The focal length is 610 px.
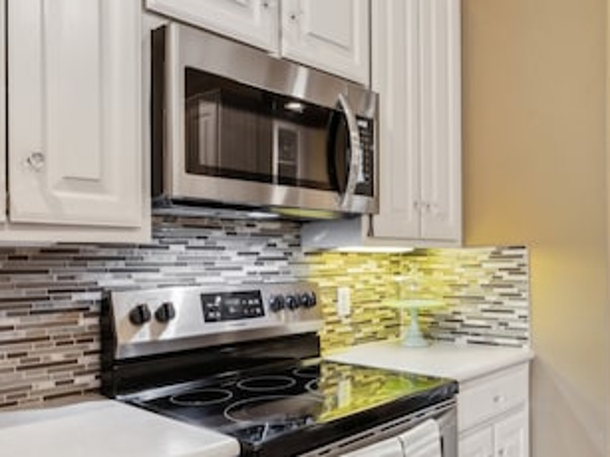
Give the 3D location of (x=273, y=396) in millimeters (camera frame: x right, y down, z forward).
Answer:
(-81, 457, 1664)

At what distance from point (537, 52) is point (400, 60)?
1.80 feet

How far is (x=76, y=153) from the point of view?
4.54 feet

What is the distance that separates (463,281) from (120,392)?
1.44 m

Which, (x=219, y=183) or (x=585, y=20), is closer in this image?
(x=219, y=183)

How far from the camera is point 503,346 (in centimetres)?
234

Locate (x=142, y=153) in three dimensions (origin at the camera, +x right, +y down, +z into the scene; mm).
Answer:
(-378, -174, 1496)

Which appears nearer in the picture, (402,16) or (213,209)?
(213,209)

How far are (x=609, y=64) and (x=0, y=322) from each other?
206 cm

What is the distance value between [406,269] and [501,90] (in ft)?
2.83

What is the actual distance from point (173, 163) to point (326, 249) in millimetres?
916

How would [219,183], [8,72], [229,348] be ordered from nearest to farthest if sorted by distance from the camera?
[8,72], [219,183], [229,348]

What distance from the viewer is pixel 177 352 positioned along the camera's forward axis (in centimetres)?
181

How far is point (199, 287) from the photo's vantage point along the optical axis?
1.91 meters

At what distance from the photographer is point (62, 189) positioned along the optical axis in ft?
4.47

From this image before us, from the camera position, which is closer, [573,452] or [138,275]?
[138,275]

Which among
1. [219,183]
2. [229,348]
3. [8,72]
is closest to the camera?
[8,72]

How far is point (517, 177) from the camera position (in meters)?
2.33

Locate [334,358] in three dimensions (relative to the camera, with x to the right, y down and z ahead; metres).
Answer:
(0.12, 0.48, 2.24)

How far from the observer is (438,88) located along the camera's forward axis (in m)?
2.37

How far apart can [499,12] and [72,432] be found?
210 cm

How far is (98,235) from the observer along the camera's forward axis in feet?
4.69

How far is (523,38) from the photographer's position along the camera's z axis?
232 cm
